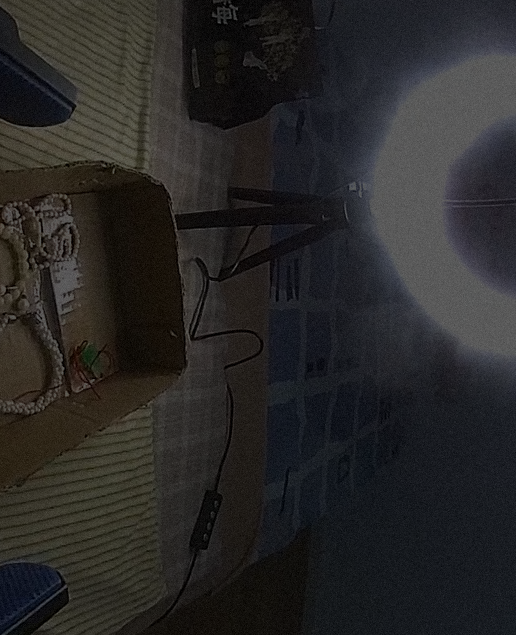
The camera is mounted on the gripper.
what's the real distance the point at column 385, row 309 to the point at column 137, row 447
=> approx. 910 mm
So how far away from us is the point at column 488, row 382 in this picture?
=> approx. 1189 mm
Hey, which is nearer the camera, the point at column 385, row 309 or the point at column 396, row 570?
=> the point at column 385, row 309
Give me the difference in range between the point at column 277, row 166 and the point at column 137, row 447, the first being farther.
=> approx. 295 mm
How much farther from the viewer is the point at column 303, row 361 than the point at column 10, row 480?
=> approx. 604 mm
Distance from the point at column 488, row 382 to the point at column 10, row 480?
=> approx. 1152 mm
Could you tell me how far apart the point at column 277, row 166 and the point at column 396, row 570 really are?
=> approx. 1531 mm
